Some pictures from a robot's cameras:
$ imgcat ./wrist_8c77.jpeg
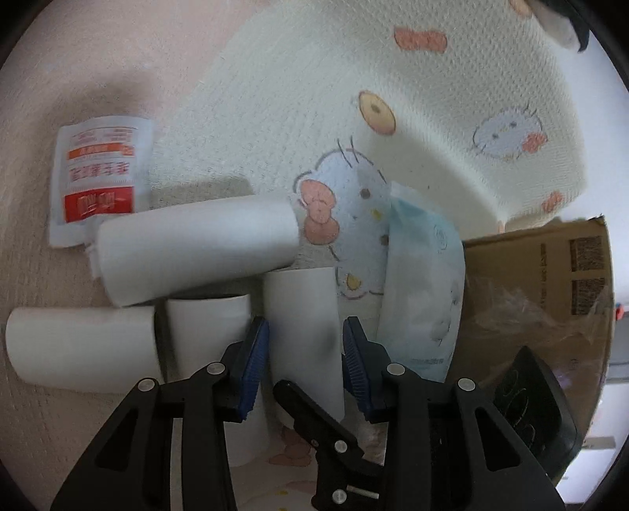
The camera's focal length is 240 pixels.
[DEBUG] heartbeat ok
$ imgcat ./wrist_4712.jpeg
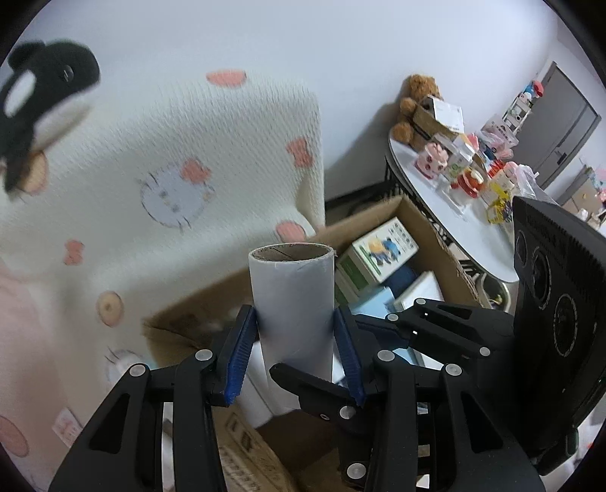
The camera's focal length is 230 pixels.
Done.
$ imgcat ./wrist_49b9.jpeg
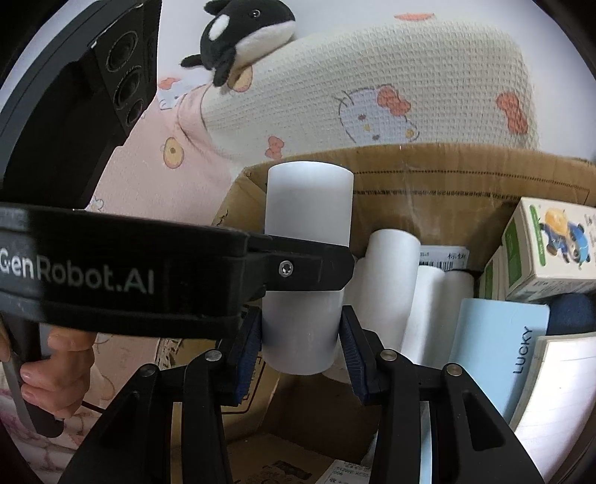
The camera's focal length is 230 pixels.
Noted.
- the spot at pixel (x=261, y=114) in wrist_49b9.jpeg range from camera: 319 mm
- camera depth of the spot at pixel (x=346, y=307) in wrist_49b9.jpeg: 113 mm
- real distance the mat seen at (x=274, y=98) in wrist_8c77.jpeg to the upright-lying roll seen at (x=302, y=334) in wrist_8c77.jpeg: 177 mm
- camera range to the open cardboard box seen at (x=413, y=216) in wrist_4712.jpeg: 253 mm
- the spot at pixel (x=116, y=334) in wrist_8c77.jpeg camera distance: 80 mm
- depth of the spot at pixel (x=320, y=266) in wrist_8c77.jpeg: 174 mm
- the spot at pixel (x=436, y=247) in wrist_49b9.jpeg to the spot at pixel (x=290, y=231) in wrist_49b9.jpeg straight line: 134 mm
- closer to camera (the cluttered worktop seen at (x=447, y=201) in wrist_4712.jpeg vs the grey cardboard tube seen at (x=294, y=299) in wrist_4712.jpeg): The grey cardboard tube
